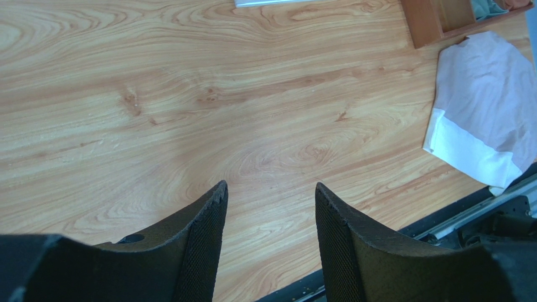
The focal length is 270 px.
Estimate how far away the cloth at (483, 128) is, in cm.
52.5
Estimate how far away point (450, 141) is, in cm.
48.6
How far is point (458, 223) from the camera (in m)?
0.490
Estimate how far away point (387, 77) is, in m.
0.440
